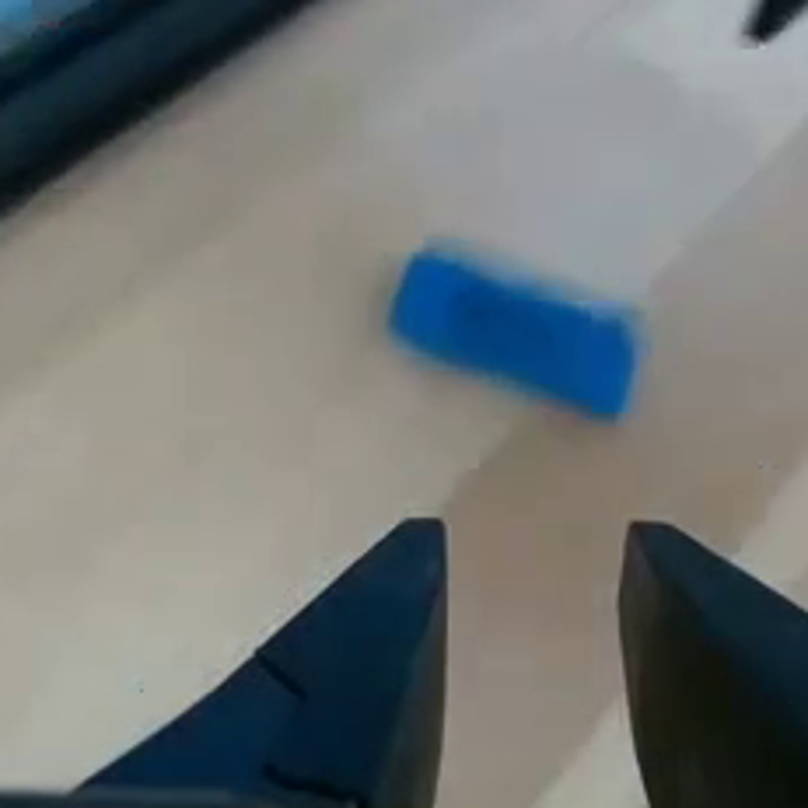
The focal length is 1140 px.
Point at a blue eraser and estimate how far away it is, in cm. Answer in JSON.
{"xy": [505, 323], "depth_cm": 22.3}
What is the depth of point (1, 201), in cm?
21.5
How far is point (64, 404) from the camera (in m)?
0.204
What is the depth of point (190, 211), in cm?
22.7
